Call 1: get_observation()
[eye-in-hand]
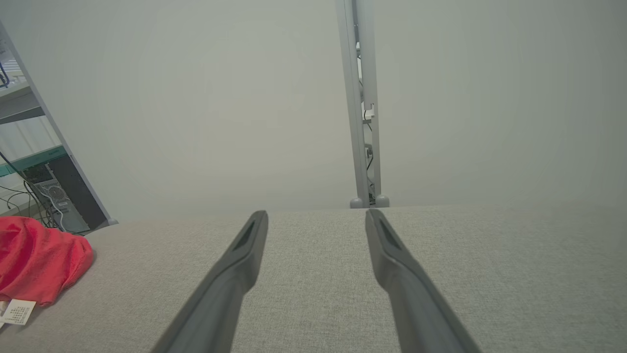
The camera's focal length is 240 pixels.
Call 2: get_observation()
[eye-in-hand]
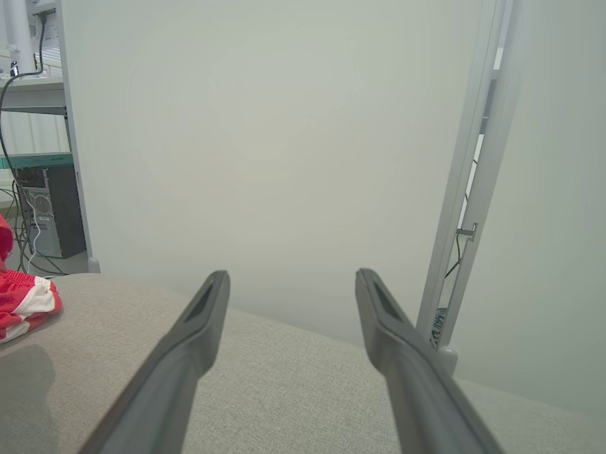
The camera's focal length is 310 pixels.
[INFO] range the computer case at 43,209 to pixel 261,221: 104.0 cm.
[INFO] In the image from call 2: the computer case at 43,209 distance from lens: 116.5 cm.
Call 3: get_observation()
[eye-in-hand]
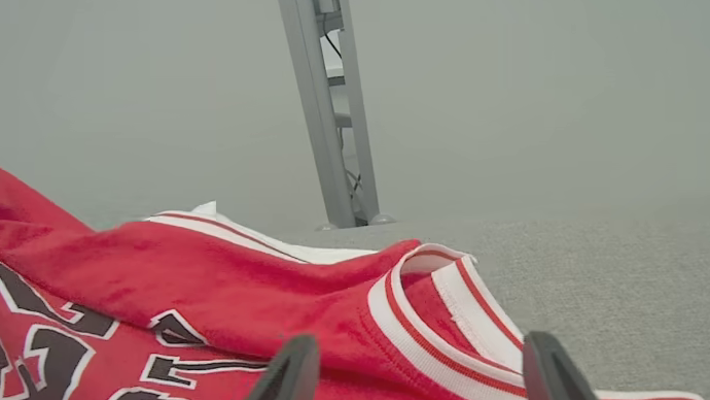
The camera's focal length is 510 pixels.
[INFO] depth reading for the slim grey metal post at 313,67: 62.8 cm.
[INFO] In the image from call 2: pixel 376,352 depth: 8.4 cm.
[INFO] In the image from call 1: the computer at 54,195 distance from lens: 112.4 cm.
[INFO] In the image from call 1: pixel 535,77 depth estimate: 51.3 cm.
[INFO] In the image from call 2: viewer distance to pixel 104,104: 78.7 cm.
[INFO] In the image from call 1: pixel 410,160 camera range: 65.1 cm.
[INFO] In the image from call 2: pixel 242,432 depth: 25.4 cm.
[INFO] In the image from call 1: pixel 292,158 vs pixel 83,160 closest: Pixel 292,158.
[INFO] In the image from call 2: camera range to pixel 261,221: 70.7 cm.
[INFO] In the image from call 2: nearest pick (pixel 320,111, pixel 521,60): Pixel 521,60.
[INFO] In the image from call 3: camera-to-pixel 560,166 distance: 65.4 cm.
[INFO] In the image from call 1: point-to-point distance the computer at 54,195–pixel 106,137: 70.3 cm.
